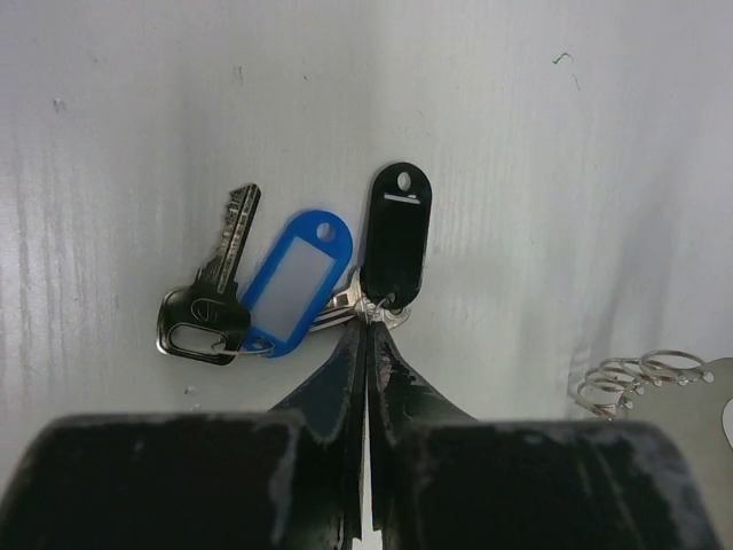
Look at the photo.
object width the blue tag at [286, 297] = 2.3 centimeters
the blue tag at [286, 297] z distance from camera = 13.7 centimeters
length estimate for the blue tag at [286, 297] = 4.8 centimeters
